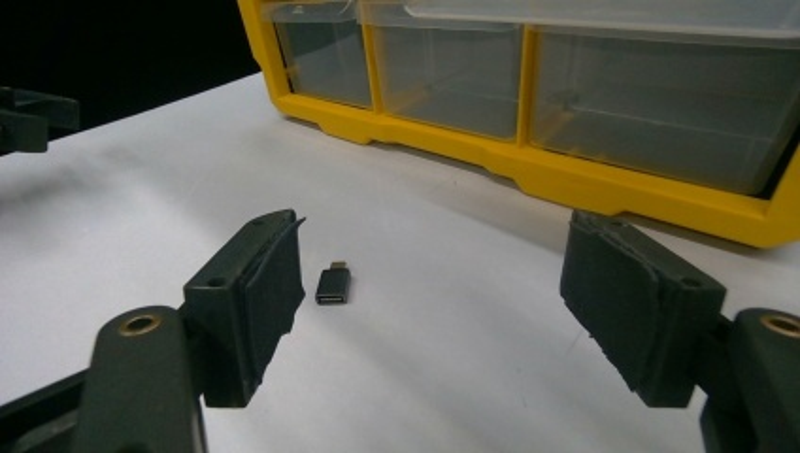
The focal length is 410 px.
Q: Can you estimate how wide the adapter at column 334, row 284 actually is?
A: 15 mm
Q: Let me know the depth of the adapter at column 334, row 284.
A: 198 mm
